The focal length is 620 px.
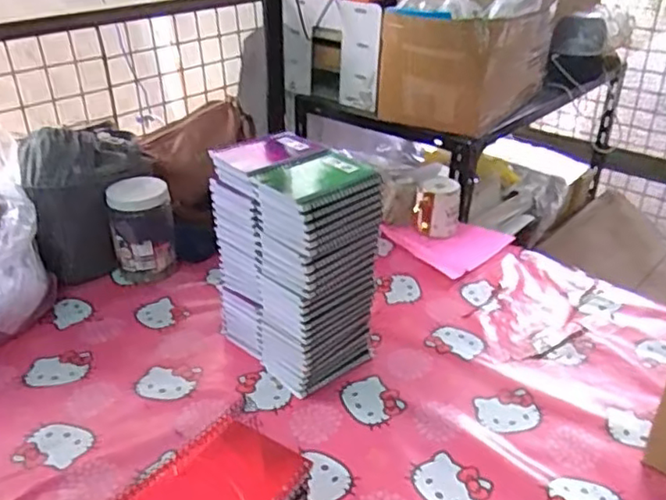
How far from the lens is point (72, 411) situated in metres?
0.80

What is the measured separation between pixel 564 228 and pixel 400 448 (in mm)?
1120

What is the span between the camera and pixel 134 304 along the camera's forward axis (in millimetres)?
995

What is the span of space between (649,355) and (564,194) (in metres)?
0.76

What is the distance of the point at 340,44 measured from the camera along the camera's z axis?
4.321ft

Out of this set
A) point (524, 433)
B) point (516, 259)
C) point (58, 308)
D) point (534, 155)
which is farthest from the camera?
point (534, 155)

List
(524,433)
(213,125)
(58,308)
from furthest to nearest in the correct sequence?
1. (213,125)
2. (58,308)
3. (524,433)

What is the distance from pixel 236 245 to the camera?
821mm

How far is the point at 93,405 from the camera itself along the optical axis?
2.636 feet

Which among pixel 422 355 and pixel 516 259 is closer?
pixel 422 355

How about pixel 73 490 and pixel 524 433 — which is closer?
pixel 73 490

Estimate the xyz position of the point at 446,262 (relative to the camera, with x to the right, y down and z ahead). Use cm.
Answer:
(20.0, 2.3, 109.2)

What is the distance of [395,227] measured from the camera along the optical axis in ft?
3.91

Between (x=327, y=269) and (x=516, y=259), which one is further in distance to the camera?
(x=516, y=259)

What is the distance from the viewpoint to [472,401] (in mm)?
798

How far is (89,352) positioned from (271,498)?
53.0cm

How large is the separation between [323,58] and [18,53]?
90.7 centimetres

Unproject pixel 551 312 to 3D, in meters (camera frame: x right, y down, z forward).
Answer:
(0.342, 0.097, 0.971)

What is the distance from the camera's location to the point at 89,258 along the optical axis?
1.02 m

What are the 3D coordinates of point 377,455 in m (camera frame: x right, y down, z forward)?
(0.052, 0.239, 0.722)

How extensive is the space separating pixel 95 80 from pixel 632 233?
54.70 inches

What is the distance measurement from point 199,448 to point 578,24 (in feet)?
4.48

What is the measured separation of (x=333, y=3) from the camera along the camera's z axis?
126.6 centimetres
